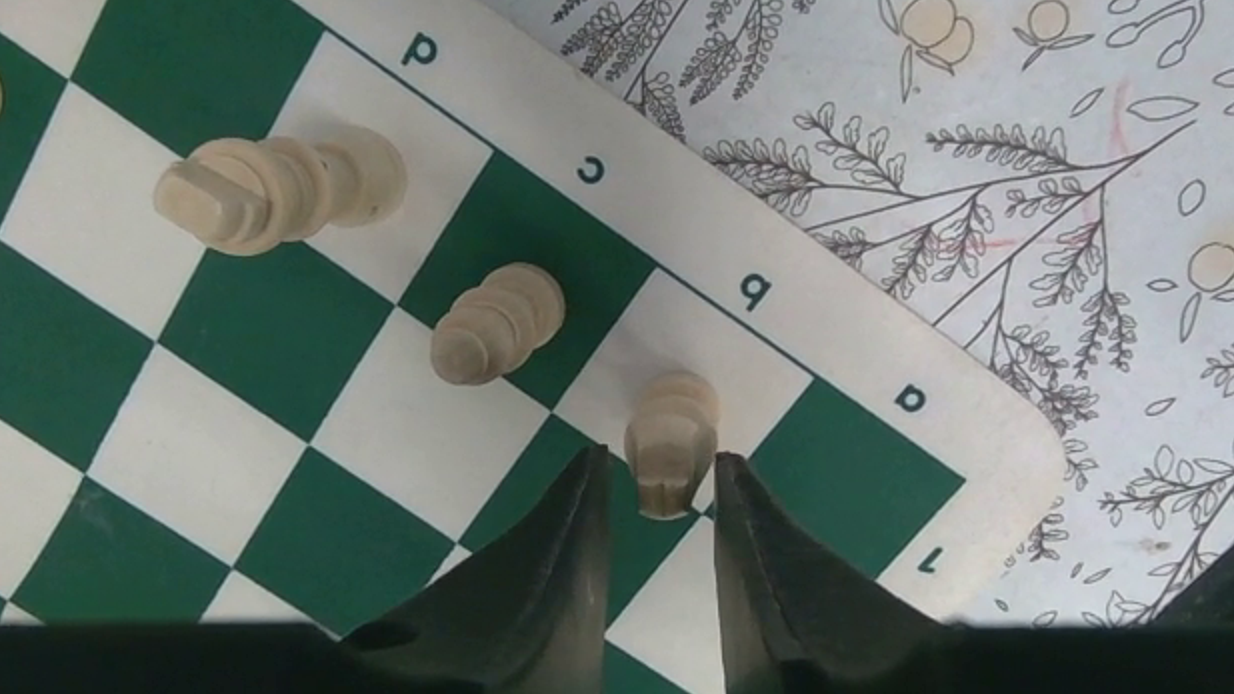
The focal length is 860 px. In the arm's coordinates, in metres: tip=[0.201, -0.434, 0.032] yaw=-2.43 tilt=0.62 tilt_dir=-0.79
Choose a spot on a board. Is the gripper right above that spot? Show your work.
Board: pixel (153, 431)
Where the gripper would land: (666, 468)
Error right in the image ≈ -0.110 m
Error up in the image ≈ -0.005 m, ignoring height (the point only appears above the landing spot because of the viewpoint)
Image right, in the arm's axes = (cos(yaw), sin(yaw)) = (cos(-2.43), sin(-2.43)) = (-0.757, -0.653)
Image up, in the arm's axes = (-sin(yaw), cos(yaw)) = (0.653, -0.757)
Move = error right · image right + error up · image up = -0.110 · (-0.757, -0.653) + (-0.005) · (0.653, -0.757) = (0.080, 0.076) m
Goal = tip + move = (0.201, -0.434) + (0.080, 0.076) = (0.281, -0.358) m
Length of the move = √(0.080² + 0.076²) = 0.110 m
Lined up (within 0.02 m)? 0.110 ≥ 0.02, so no
